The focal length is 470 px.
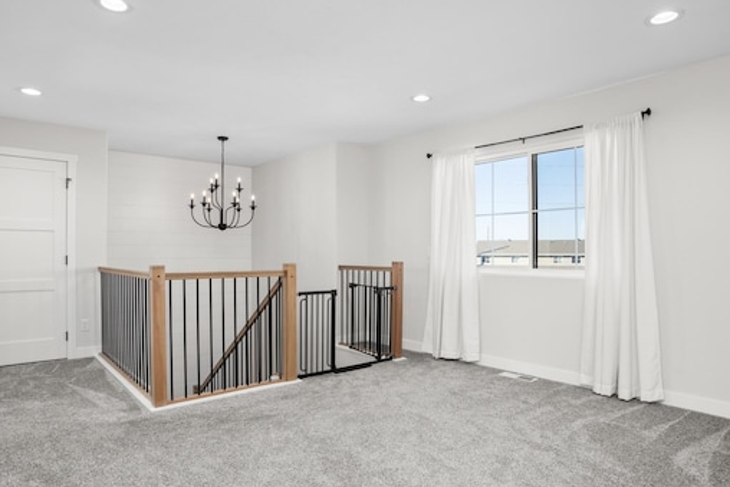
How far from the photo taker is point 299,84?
3.87 meters

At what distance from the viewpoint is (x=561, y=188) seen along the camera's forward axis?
4449 mm

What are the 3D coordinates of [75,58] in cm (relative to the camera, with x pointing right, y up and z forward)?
(-207, 133, 331)

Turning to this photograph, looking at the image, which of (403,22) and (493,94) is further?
(493,94)

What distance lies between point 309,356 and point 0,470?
12.3 feet

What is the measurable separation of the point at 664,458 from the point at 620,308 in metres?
1.35

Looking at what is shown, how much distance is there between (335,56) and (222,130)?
96.5 inches

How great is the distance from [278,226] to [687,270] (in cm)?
507

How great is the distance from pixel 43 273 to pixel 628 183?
567 cm

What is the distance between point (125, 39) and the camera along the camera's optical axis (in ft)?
9.93

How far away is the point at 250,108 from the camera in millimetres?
4531

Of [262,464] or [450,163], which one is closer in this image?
[262,464]

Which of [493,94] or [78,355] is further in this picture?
[78,355]

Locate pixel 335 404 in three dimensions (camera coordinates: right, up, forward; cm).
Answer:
(-23, -123, 359)

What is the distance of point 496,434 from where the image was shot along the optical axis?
3033 millimetres

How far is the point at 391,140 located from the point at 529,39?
2873 mm

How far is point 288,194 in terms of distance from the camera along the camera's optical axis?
6780 mm

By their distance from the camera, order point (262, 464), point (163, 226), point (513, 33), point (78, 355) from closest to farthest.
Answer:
1. point (262, 464)
2. point (513, 33)
3. point (78, 355)
4. point (163, 226)

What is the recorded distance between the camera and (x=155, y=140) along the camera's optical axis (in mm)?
5773

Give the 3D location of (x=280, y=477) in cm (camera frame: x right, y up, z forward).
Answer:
(-43, -121, 242)

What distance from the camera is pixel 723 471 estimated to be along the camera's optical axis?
100 inches

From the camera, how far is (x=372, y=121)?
197 inches

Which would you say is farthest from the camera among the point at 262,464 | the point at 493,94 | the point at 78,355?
the point at 78,355
